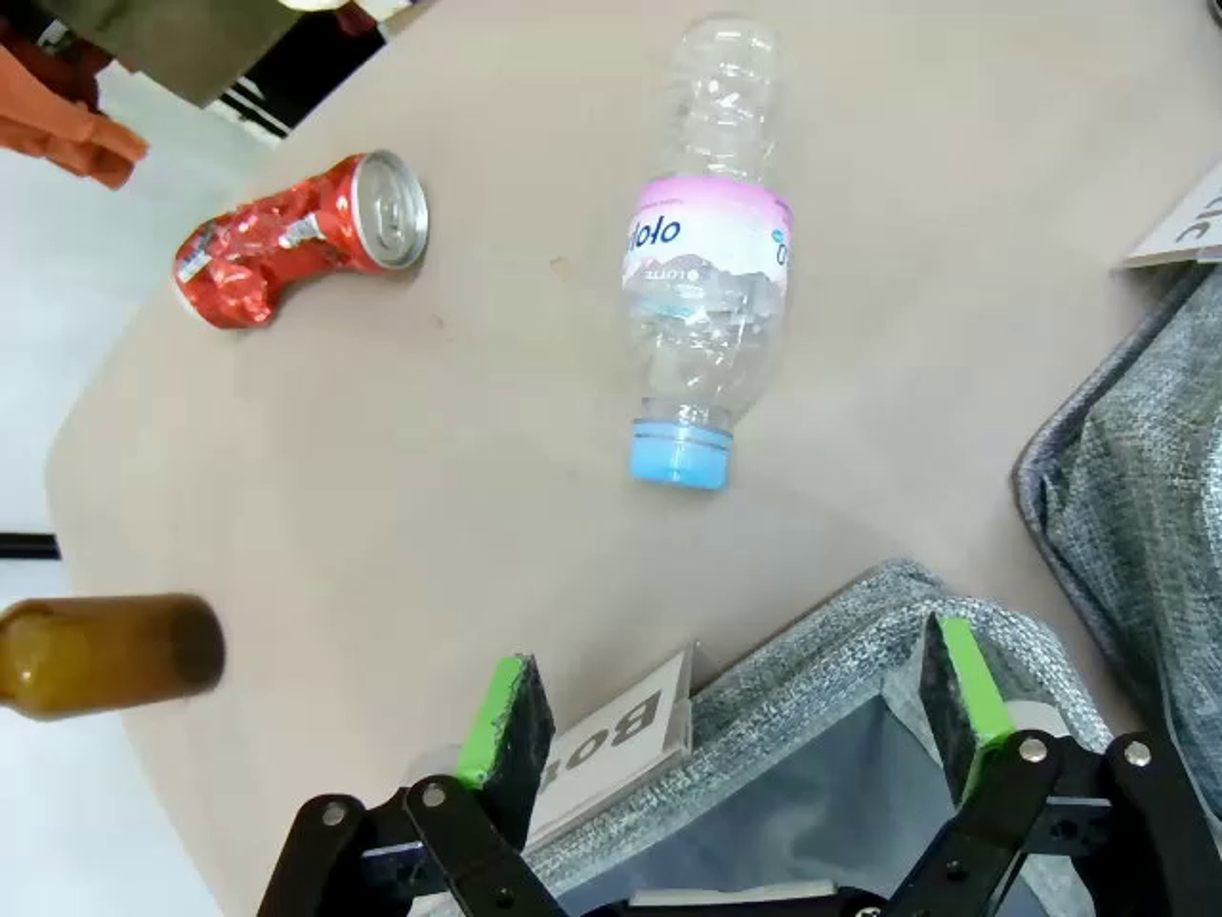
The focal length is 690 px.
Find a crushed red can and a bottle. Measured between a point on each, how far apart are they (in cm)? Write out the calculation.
Crushed red can: pixel (354, 218), depth ≈ 24.8 cm
Bottle: pixel (707, 262), depth ≈ 20.2 cm
Gap in the image plane ≈ 13.5 cm
Depth gap = 24.8 - 20.2 = 4.6 cm
Distance = √(gap in the image plane² + depth gap²) = √(13.5² + 4.6²) = 14.3 cm
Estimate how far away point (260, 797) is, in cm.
29.2
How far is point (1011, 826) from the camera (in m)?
0.070
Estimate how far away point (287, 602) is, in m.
0.295
